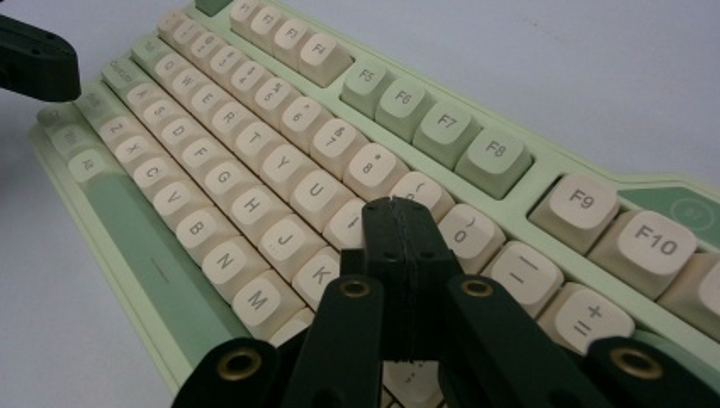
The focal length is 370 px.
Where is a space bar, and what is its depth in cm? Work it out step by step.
Position in the image: (199, 318)
Edge pixels: (136, 280), (183, 250)
Apparent size = sqrt((183 - 136)^2 + (280 - 250)^2) = 56 px
Actual size: about 1.8 cm
Distance from the camera = focal length * actual size / apparent size = 370 * 1.8 / 56 = 11.9 cm
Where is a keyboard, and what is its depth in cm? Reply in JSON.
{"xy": [247, 126], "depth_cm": 14.9}
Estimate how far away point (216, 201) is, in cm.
13.8
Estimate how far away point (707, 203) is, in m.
0.102
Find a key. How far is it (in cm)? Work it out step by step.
Position in the image: (644, 250)
Edge pixels: (623, 280), (664, 218)
Apparent size = sqrt((664 - 623)^2 + (280 - 218)^2) = 74 px
Actual size: about 1.9 cm
Distance from the camera = focal length * actual size / apparent size = 370 * 1.9 / 74 = 9.5 cm
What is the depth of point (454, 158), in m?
0.122
